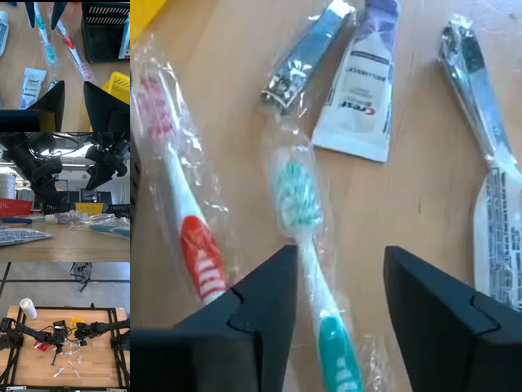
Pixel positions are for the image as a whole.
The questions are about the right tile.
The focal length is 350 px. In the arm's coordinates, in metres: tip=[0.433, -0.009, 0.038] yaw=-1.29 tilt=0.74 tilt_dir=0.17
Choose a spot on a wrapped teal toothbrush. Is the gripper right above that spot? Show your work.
Wrapped teal toothbrush: pixel (306, 223)
Going straight down, the gripper lands at: (323, 280)
Error right in the image ~ -0.007 m
Error up in the image ~ 0.022 m
Image right, in the arm's axes = (cos(yaw), sin(yaw)) = (cos(-1.29), sin(-1.29)) = (0.277, -0.961)
Image up, in the arm's axes = (-sin(yaw), cos(yaw)) = (0.961, 0.277)
Move = error right * image right + error up * image up = -0.007 * (0.277, -0.961) + 0.022 * (0.961, 0.277) = (0.019, 0.013) m
Goal = tip + move = (0.433, -0.009) + (0.019, 0.013) = (0.452, 0.004) m
Length of the move = sqrt(0.019**2 + 0.013**2) = 0.023 m
Lined up (within 0.02 m)? 0.023 >= 0.02, so no
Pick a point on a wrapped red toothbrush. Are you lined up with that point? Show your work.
Wrapped red toothbrush: pixel (182, 206)
Going straight down, the gripper lands at: (323, 280)
Error right in the image ~ -0.059 m
Error up in the image ~ 0.030 m
Image right, in the arm's axes = (cos(yaw), sin(yaw)) = (cos(-1.29), sin(-1.29)) = (0.277, -0.961)
Image up, in the arm's axes = (-sin(yaw), cos(yaw)) = (0.961, 0.277)
Move = error right * image right + error up * image up = -0.059 * (0.277, -0.961) + 0.030 * (0.961, 0.277) = (0.012, 0.065) m
Goal = tip + move = (0.433, -0.009) + (0.012, 0.065) = (0.445, 0.056) m
Length of the move = sqrt(0.012**2 + 0.065**2) = 0.066 m
Lined up (within 0.02 m)? 0.066 >= 0.02, so no
